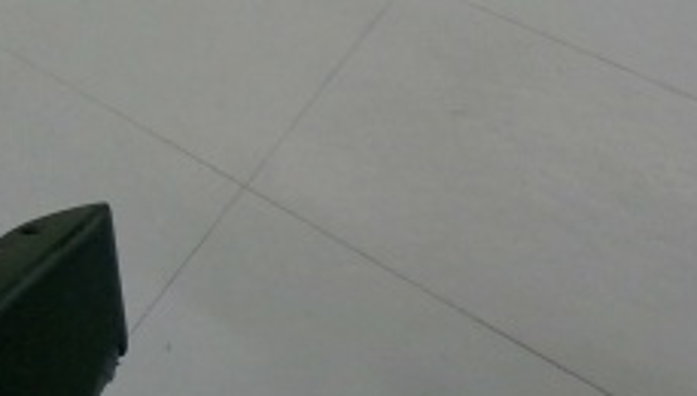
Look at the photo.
If I'm looking through this camera, how far away is the point at (351, 16) in metres?
Answer: 0.221 m
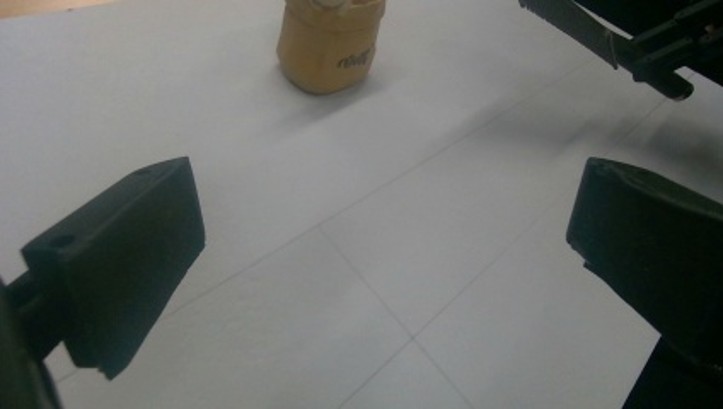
If I'm looking through this camera, how far away is the point at (381, 46) in metres?
Answer: 0.383 m
